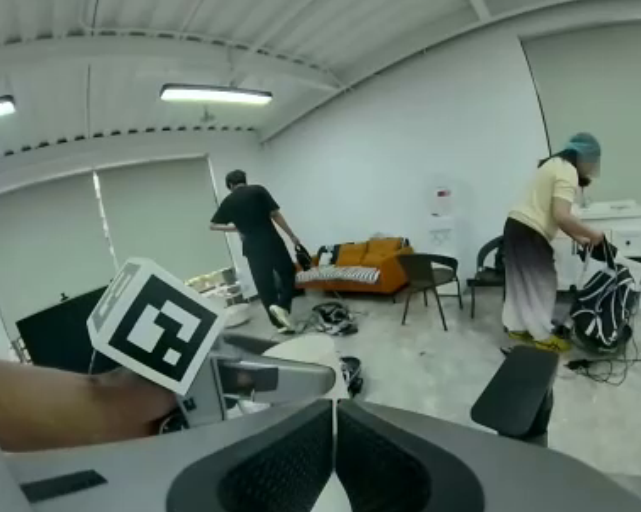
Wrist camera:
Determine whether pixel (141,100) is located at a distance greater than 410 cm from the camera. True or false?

false

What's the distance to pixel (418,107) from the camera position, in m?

The depth is 2.405 m.

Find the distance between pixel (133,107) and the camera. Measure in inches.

90.9 in, roughly.

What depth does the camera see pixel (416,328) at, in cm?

Somewhere near 199.5 cm.

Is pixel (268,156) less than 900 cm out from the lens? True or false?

true

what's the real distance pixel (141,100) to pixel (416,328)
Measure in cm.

My estimate is 356.8 cm.

